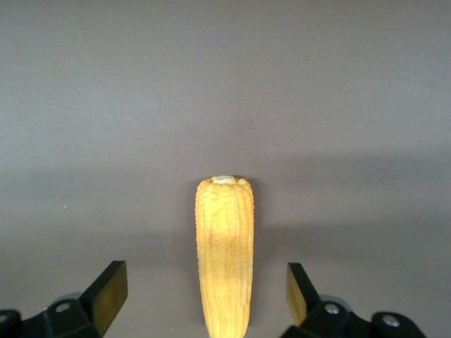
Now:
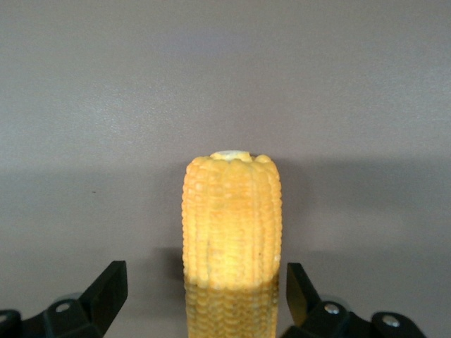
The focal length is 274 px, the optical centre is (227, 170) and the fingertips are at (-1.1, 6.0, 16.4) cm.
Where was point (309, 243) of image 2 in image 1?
[275, 222]
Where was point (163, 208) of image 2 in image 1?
[182, 209]
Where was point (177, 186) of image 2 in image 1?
[191, 195]
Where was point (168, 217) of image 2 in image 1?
[186, 214]
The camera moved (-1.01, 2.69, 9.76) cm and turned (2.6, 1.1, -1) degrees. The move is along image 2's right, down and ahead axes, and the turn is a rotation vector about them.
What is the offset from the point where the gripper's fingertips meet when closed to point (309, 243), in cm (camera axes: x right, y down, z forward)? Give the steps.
Same point in image 1: (275, 222)
Lens distortion: small
With the camera's turn undone = (275, 222) rotated by (-2.6, -1.1, 1) degrees = (269, 236)
Disparity in x = 269 - 309 = -40 px
Pixels from centre = 269 - 227 = 42 px
Depth = (focal length * move right - pixels from centre * move ahead) / disparity = (274 * (-1.01) - 42 * 9.76) / (-40) = (-276.74 - 409.92) / (-40) = -686.66 / (-40) = 17.2 cm
Right of the camera = (x - centre x) * depth / focal length = (309 - 227) * 17.2 / 274 = 5.1 cm
Down from the camera = (y - centre y) * depth / focal length = (243 - 170) * 17.2 / 274 = 4.6 cm
From the fingertips = (right, down, depth) - fingertips = (5.1, 4.6, 17.2) - (-1.1, 6.0, 16.4) = (6.2, -1.4, 0.8) cm
If I closed now, would that point be between the fingertips? no
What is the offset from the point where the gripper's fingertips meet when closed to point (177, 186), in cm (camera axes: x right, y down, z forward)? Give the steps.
Same point in image 1: (191, 195)
Lens distortion: small
With the camera's turn undone = (191, 195) rotated by (-2.6, -1.1, 1) degrees = (185, 207)
Disparity in y = 207 - 186 = 21 px
Pixels from centre = 207 - 170 = 37 px
Depth = (focal length * move down - pixels from centre * move ahead) / disparity = (274 * 2.69 - 37 * 9.76) / 21 = (737.06 - 361.12) / 21 = 375.94 / 21 = 17.9 cm
Right of the camera = (x - centre x) * depth / focal length = (177 - 227) * 17.9 / 274 = -3.3 cm
Down from the camera = (y - centre y) * depth / focal length = (186 - 170) * 17.9 / 274 = 1.0 cm
From the fingertips = (right, down, depth) - fingertips = (-3.3, 1.0, 17.9) - (-1.1, 6.0, 16.4) = (-2.2, -5.0, 1.5) cm
If I closed now, would that point be between the fingertips? no
